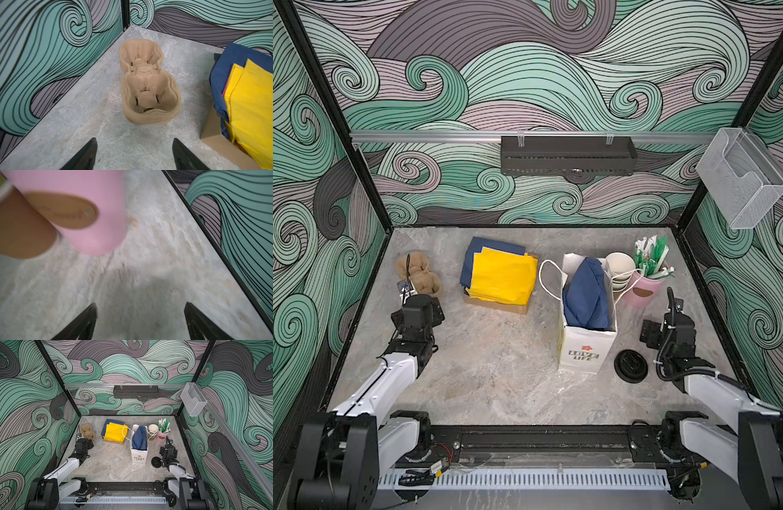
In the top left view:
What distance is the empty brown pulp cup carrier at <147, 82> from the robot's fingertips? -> About 13.2 centimetres.
